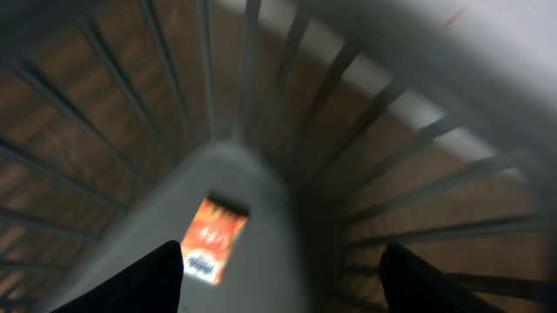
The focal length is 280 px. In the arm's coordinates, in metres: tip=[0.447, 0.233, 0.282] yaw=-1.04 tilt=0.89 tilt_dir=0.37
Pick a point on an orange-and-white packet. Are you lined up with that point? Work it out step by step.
Orange-and-white packet: at (218, 224)
Spot straight below the gripper: (235, 274)
Offset right in the image ≈ -0.024 m
Offset up in the image ≈ 0.056 m
Image right, in the arm's axes = (cos(yaw), sin(yaw)) = (cos(-1.04), sin(-1.04)) = (0.506, -0.862)
Image up, in the arm's axes = (-sin(yaw), cos(yaw)) = (0.862, 0.506)
Move = offset right × image right + offset up × image up = -0.024 × (0.506, -0.862) + 0.056 × (0.862, 0.506) = (0.036, 0.049) m
Goal = tip + move = (0.447, 0.233) + (0.036, 0.049) = (0.483, 0.282) m
Distance to move = √(0.036² + 0.049²) = 0.061 m
Lined up (within 0.02 m)? 0.061 ≥ 0.02, so no
